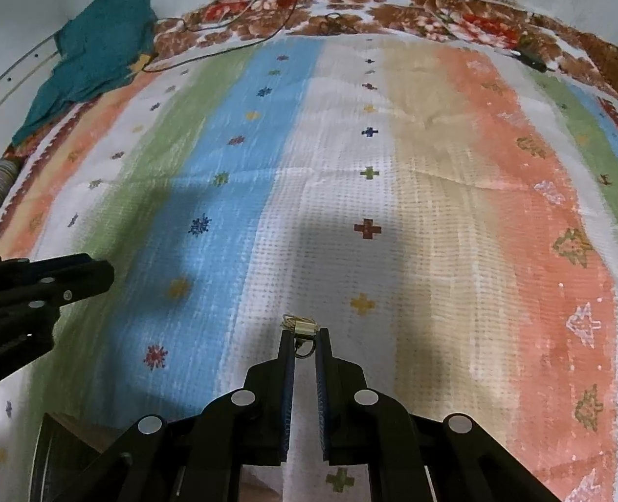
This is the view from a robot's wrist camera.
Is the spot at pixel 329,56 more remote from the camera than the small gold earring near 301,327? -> yes
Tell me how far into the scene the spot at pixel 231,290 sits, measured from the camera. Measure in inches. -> Its depth is about 8 in.
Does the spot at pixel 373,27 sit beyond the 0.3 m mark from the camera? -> yes
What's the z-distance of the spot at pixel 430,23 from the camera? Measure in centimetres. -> 48 cm from the camera.
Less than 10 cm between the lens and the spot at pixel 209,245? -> no
